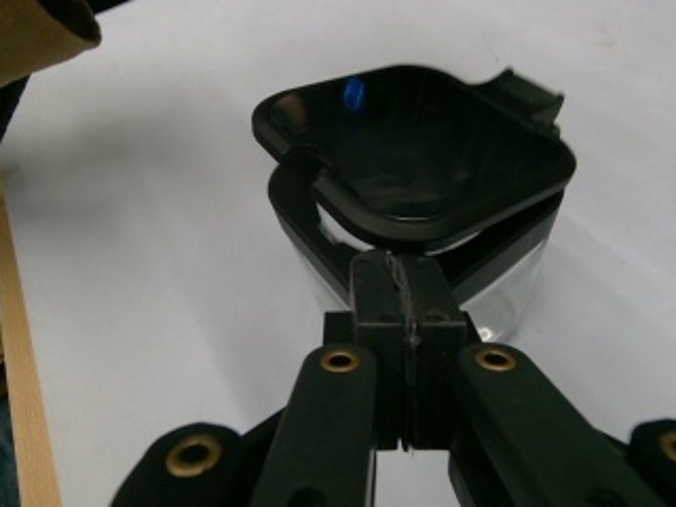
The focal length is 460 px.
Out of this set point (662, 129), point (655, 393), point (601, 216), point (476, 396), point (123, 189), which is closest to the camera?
point (476, 396)

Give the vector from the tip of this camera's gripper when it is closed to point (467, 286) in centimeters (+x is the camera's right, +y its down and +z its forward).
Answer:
(2.0, 0.2, 0.1)

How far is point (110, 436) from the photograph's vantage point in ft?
0.626

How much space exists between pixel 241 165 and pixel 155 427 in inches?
6.02

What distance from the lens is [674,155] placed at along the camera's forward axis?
22.8 centimetres

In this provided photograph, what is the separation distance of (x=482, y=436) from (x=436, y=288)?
32mm

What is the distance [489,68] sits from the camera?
29.4cm

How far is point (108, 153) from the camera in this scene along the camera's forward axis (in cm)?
30.4

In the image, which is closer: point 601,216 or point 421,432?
point 421,432

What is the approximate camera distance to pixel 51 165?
305mm

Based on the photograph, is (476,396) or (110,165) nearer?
(476,396)

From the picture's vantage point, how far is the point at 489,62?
298mm

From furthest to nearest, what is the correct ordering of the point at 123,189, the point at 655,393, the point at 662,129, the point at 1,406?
the point at 1,406, the point at 123,189, the point at 662,129, the point at 655,393

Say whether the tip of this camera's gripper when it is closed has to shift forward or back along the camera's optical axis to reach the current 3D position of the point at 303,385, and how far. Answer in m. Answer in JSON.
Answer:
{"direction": "back", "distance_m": 0.046}

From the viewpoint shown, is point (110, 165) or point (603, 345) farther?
point (110, 165)

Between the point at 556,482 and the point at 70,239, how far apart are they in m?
0.279

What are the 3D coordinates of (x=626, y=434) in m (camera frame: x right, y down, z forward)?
(0.103, 0.064, 0.159)

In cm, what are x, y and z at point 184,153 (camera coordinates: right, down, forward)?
(-9.6, -6.3, 29.2)

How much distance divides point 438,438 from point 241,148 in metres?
0.242

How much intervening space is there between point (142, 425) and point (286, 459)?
0.164 meters

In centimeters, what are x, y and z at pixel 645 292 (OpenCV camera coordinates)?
(13.0, 1.6, 18.9)

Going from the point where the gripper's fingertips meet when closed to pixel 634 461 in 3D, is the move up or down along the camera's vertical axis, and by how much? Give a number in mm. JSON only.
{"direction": "down", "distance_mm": 19}

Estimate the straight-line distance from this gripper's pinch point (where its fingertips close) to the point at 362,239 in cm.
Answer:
1.6

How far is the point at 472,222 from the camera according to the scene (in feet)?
0.371

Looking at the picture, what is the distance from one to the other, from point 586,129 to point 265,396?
21.8 cm

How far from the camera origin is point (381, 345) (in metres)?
0.078

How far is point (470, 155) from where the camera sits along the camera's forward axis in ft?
0.445
